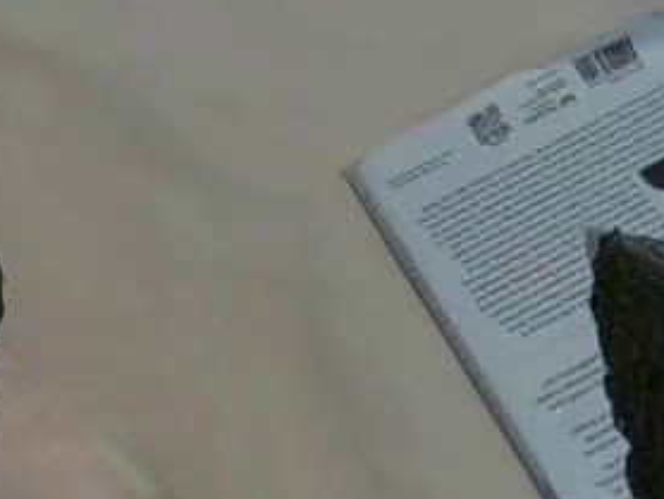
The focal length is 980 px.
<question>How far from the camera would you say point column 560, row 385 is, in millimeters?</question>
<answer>The depth is 371 millimeters.</answer>
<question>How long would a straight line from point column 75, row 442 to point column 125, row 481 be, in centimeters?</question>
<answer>Looks like 1.8 centimeters.</answer>
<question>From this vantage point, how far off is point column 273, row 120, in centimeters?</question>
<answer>Its depth is about 41.9 centimeters.</answer>
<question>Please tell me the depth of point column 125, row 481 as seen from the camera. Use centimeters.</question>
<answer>Somewhere near 27.3 centimeters.</answer>
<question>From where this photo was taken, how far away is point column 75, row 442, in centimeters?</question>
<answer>Roughly 27.0 centimeters.</answer>
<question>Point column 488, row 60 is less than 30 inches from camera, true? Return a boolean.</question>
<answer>true</answer>
